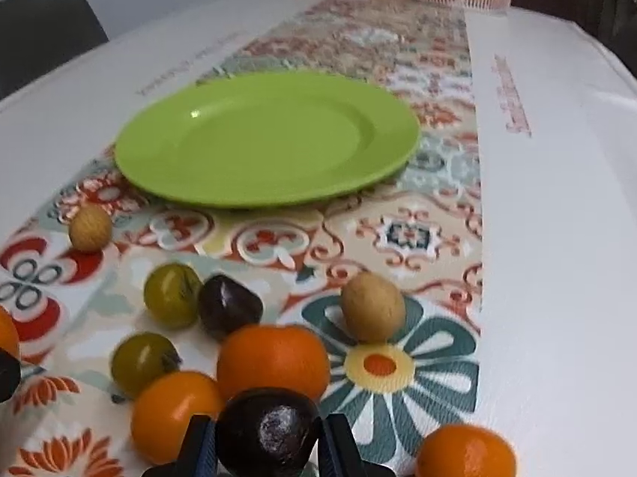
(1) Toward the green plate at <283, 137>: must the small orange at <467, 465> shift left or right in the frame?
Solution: left
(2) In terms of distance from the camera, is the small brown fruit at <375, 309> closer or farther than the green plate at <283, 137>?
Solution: closer
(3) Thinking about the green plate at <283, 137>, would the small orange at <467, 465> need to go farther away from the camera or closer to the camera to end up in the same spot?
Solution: farther
